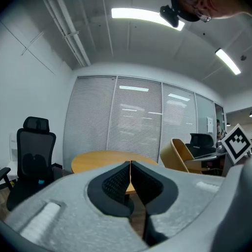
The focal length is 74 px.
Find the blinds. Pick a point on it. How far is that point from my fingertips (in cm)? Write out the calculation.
Where the fingertips would meet: at (137, 159), depth ~ 11.0 cm
Blinds: at (133, 123), depth ~ 152.1 cm
Forward = object depth - fingertip depth = 152.1 - 11.0 = 141.1 cm
Right of the fingertips ~ 1.1 cm
Down from the fingertips ~ -9.4 cm
Total distance = sqrt(forward**2 + right**2 + down**2) = sqrt(141.1**2 + 1.1**2 + (-9.4)**2) = 141.4 cm
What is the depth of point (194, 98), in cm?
175.3
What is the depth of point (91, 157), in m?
0.834
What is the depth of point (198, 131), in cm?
165.0
